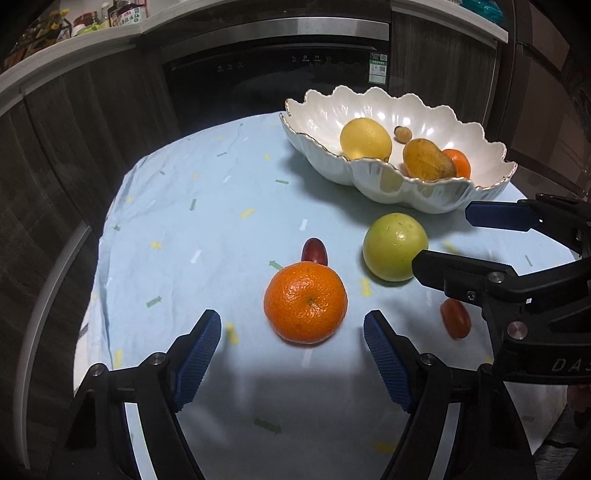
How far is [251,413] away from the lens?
99 millimetres

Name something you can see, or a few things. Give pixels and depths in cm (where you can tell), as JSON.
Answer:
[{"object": "black oven", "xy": [279, 72], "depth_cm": 45.4}, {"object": "bottle", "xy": [128, 12]}]

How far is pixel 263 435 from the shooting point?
0.297 ft

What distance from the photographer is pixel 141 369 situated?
5.9 centimetres

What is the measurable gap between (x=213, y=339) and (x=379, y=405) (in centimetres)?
9.9

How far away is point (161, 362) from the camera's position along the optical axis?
2.58 inches

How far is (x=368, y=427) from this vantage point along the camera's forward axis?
0.295 ft

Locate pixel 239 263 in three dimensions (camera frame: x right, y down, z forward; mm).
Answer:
(-43, 17, 172)

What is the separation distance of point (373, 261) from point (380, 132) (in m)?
0.149

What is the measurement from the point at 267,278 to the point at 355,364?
84 millimetres

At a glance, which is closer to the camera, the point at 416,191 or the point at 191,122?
the point at 416,191

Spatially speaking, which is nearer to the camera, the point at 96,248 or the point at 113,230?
the point at 113,230

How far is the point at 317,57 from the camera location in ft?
1.365

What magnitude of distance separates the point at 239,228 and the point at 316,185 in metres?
0.093

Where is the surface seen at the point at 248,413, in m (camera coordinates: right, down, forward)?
(-0.026, 0.096, 0.099)

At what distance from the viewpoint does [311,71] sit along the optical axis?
1.458 feet

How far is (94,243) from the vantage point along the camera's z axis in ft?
1.171

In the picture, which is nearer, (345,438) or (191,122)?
(345,438)
